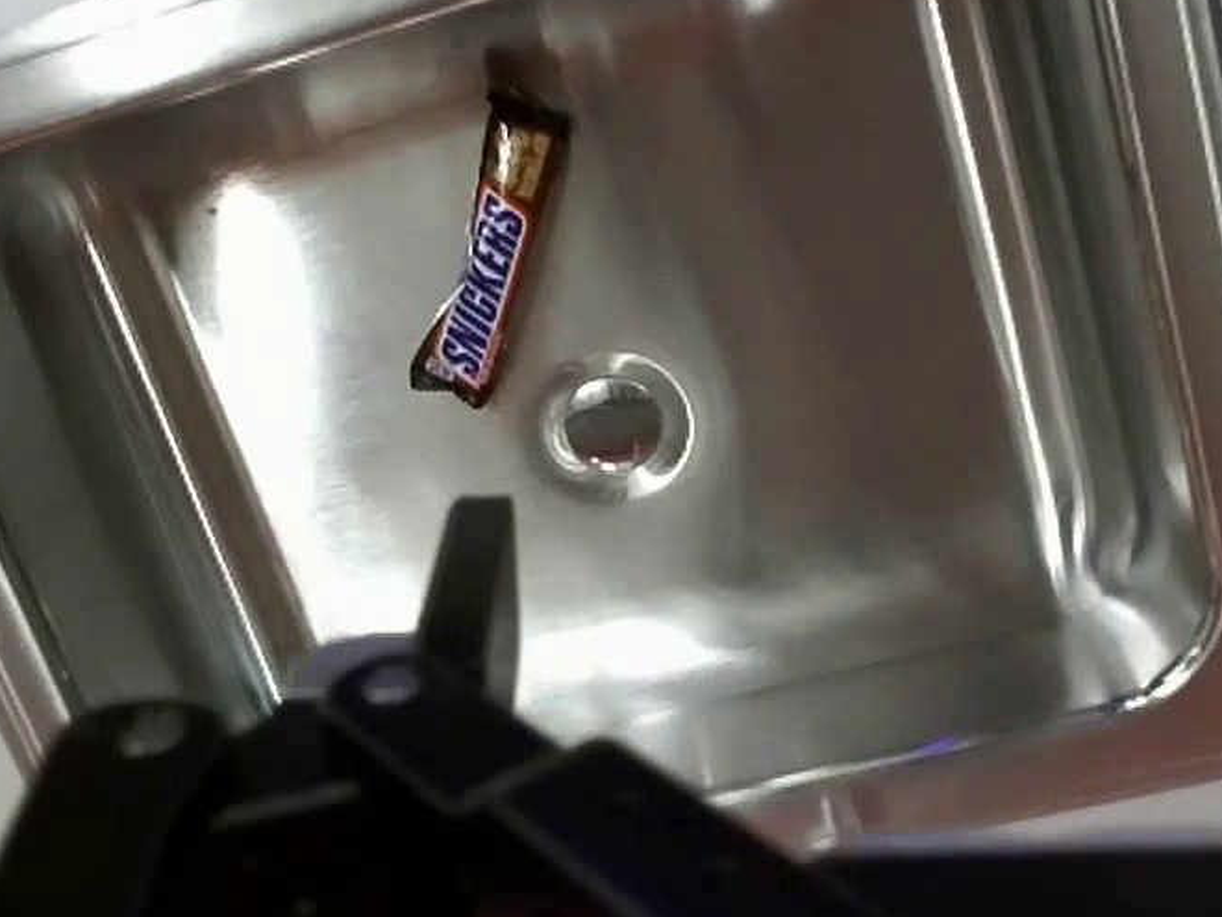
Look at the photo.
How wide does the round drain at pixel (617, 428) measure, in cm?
About 6.2 centimetres.

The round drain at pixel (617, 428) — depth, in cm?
About 58.7 centimetres.

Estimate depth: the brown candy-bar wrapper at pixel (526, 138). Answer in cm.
About 53.5 centimetres.

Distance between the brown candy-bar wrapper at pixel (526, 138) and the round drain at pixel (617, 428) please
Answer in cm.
About 13.1 centimetres.

